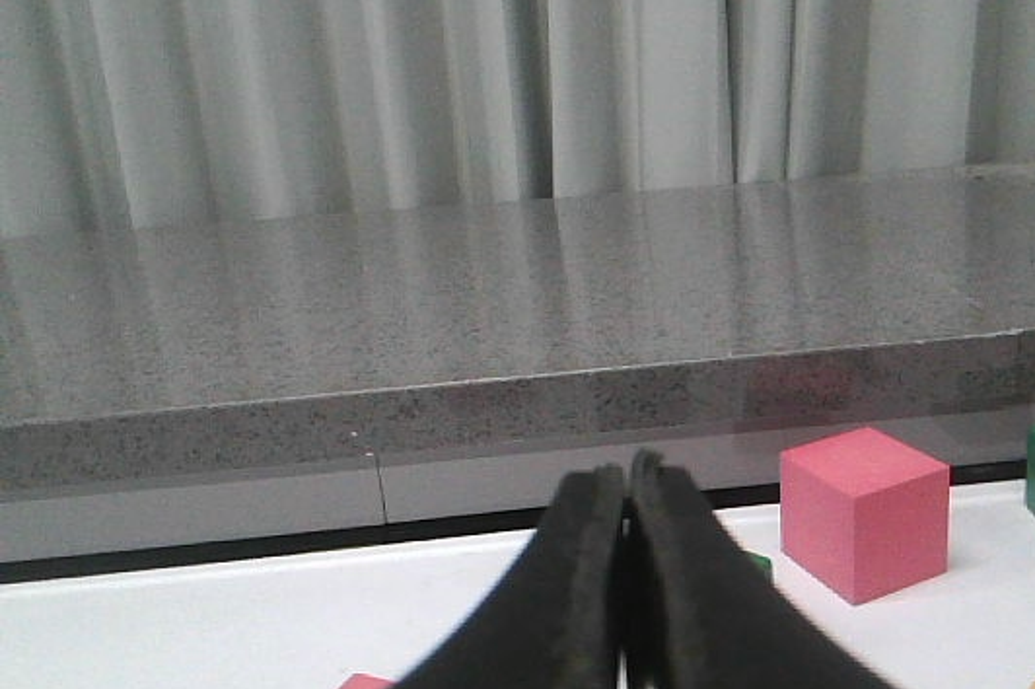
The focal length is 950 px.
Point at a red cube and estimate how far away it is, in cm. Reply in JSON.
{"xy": [866, 499], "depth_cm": 45.4}
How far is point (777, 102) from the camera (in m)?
1.143
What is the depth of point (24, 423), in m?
0.524
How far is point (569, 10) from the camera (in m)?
1.097
